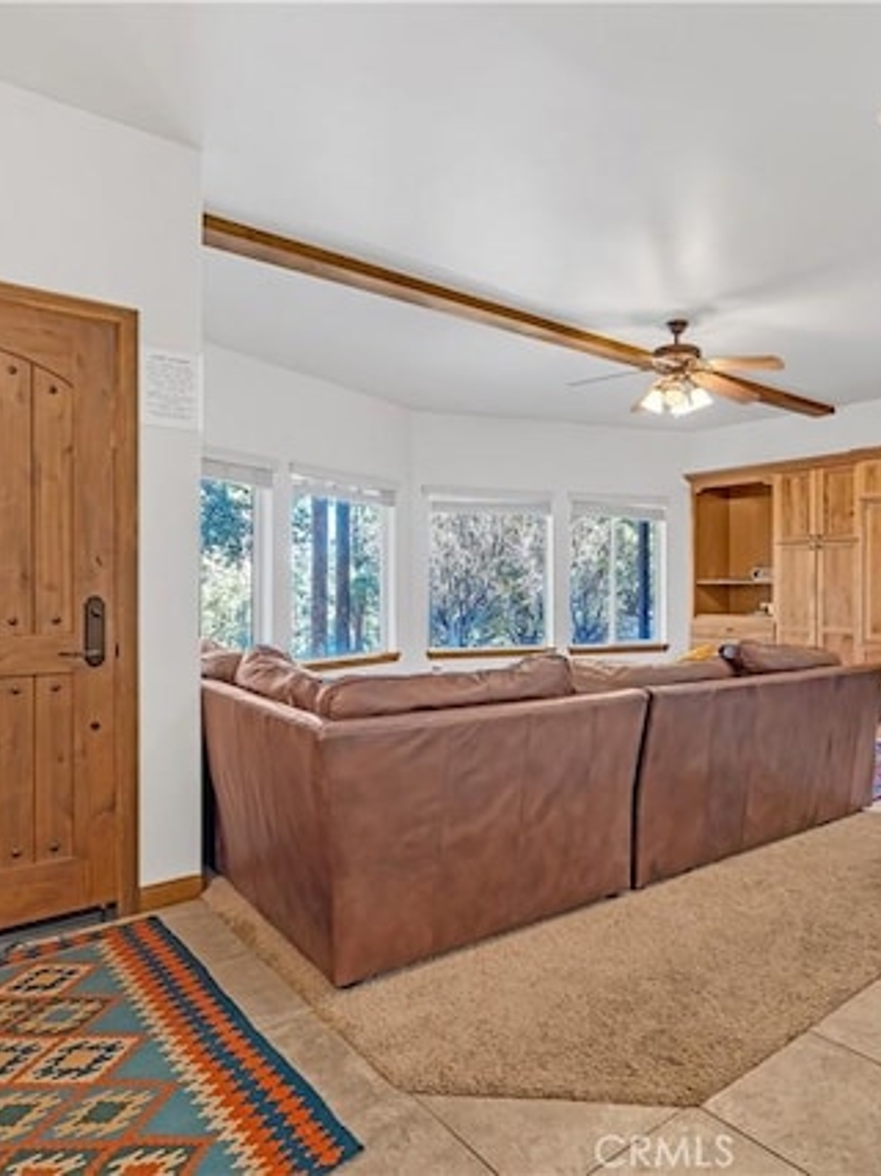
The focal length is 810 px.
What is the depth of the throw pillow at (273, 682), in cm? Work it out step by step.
Endpoints: (238, 663), (319, 691)
Physical size ~ 28.3 cm
Apparent size = sqrt((319 - 238)**2 + (691 - 663)**2) = 86 px
Depth = focal length * physical size / apparent size = 810 * 28.3 / 86 = 266.5 cm
